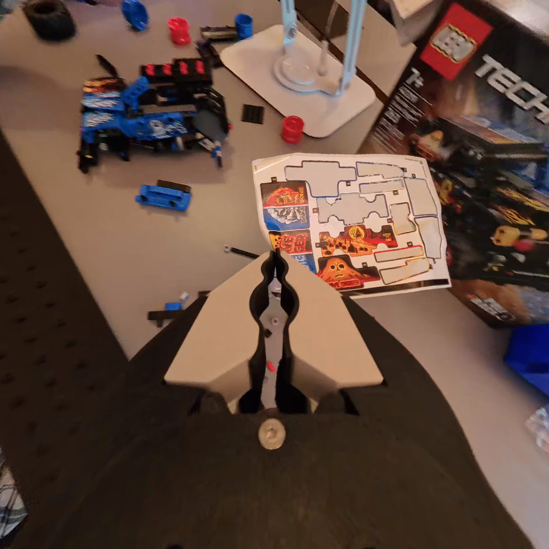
### Which one's nearer, pixel 510,325 or pixel 224,339?
A: pixel 510,325 B: pixel 224,339
B: pixel 224,339

### Which of pixel 505,419 and pixel 342,338 is the camera farther from?
A: pixel 505,419 B: pixel 342,338
A: pixel 505,419

### Quick sanity check: pixel 156,290 more than 40 centimeters out from the camera?
A: Yes B: No
B: No

### Kindly provide the distance between pixel 505,419 and pixel 156,290.
A: 40.0 centimeters B: 59.0 centimeters
A: 40.0 centimeters

### For this image, determine the depth of pixel 175,256.
A: 226.1 centimeters B: 53.5 centimeters C: 26.0 centimeters D: 110.0 centimeters
C: 26.0 centimeters

### How much distance separates the camera from pixel 503,441?
A: 11.5 centimeters B: 24.1 centimeters
B: 24.1 centimeters

### Tell me how far it is between pixel 503,441 and pixel 510,325.
A: 5.6 centimeters B: 26.2 centimeters C: 12.1 centimeters D: 56.7 centimeters
C: 12.1 centimeters

